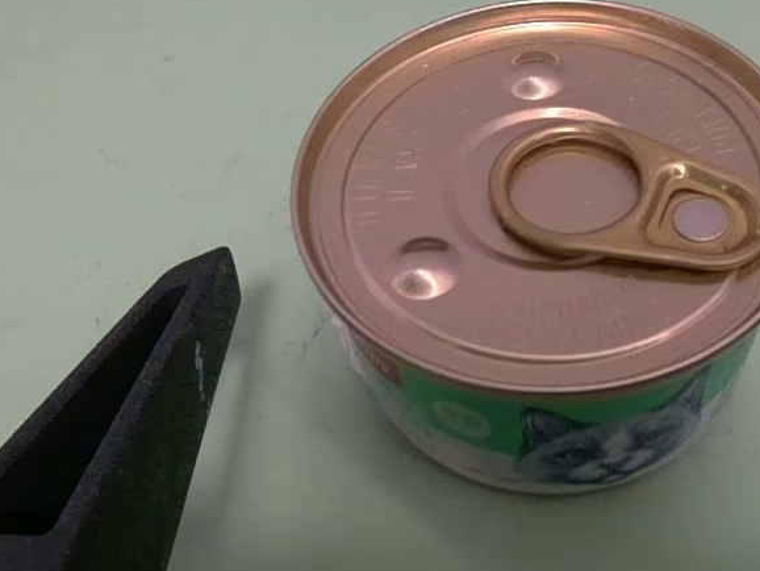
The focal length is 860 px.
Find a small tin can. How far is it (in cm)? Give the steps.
Pixel: (559, 170)
Endpoints: (325, 104), (748, 349)
Size in the image = √((748 − 325)² + (349 − 104)²) = 489 px
Physical size ≈ 6.3 cm
Distance = focal length × physical size ÷ size in the image = 860 × 6.3 ÷ 489 = 11.1 cm
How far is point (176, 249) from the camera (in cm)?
15.3
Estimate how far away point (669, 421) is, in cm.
10.5
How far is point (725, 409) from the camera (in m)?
0.129
